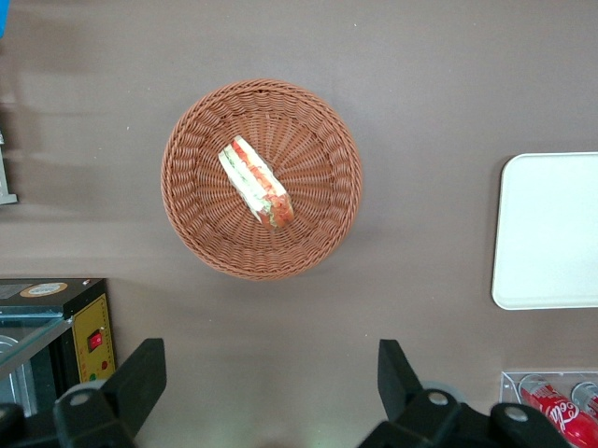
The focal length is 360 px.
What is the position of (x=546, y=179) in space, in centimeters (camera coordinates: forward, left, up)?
(58.4, -39.7, 8.0)

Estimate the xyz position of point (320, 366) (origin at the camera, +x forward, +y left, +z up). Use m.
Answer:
(0.652, -0.035, -0.248)

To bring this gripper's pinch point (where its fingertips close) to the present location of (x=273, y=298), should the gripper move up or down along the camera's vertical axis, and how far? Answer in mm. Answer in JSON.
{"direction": "down", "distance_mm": 67}

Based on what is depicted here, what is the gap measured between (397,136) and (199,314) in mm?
445

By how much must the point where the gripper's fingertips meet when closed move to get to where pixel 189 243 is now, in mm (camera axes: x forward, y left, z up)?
(380, 156, 31)

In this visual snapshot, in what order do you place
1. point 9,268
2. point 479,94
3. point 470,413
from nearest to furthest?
point 470,413
point 479,94
point 9,268

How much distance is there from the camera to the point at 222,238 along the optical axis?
583mm

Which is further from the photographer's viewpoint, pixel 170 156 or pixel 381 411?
pixel 381 411

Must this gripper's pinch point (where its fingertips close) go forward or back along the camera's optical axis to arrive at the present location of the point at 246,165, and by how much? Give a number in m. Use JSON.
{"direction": "forward", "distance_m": 0.340}

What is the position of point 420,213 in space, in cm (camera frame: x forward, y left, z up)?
(59.6, -19.6, 2.6)

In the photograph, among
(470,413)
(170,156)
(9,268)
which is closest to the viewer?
(470,413)

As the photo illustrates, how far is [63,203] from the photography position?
0.59 m

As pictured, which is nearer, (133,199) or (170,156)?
(170,156)

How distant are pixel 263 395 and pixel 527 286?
507 millimetres

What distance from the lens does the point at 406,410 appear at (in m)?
0.10

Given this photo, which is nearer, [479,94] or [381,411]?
[479,94]

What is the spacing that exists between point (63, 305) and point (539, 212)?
0.74 m

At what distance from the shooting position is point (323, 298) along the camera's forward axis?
0.62 meters

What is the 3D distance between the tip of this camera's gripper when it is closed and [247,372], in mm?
539

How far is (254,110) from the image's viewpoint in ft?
1.79

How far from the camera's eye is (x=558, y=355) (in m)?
0.65

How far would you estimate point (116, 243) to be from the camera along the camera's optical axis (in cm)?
60.2

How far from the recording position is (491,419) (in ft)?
0.32

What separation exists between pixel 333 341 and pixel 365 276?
0.13 m

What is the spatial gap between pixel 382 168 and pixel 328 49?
7.84 inches

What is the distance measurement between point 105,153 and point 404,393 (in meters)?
0.60

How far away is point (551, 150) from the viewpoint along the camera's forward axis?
577 mm
